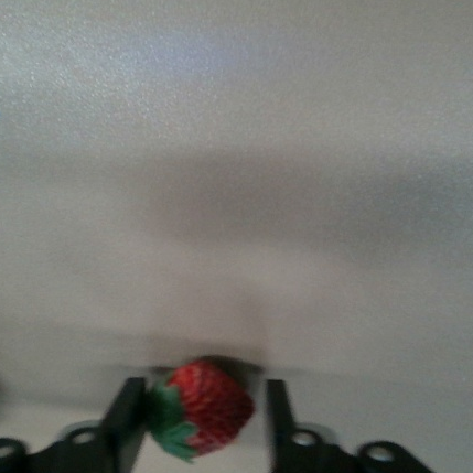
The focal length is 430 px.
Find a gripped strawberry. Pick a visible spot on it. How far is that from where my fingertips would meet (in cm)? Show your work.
Where the fingertips would meet: at (208, 402), depth ≈ 16.4 cm
Gripped strawberry: at (203, 406), depth ≈ 13.8 cm
Forward = object depth - fingertip depth = 13.8 - 16.4 = -2.6 cm
Right of the fingertips ≈ 0.0 cm
Down from the fingertips ≈ -0.8 cm
Distance = sqrt(forward^2 + right^2 + down^2) = sqrt((-2.6)^2 + 0.0^2 + (-0.8)^2) = 2.7 cm
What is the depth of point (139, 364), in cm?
16.2
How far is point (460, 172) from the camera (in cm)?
14.2
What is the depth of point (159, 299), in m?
0.155
